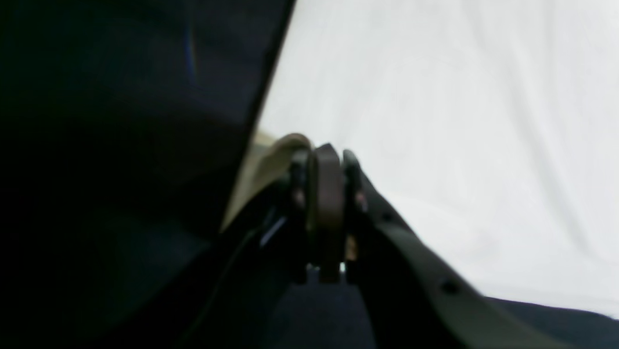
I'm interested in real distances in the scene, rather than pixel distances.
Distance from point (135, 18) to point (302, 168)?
approximately 8.8cm

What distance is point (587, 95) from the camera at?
approximately 22.4cm

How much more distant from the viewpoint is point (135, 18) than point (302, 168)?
approximately 2.3cm

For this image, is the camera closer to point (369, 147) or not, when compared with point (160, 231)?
no

